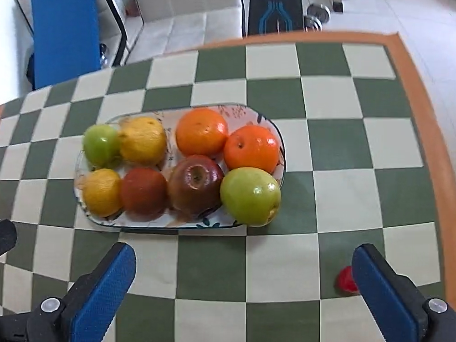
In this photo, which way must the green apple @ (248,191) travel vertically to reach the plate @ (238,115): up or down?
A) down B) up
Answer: B
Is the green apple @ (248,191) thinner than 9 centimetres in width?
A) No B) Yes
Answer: B
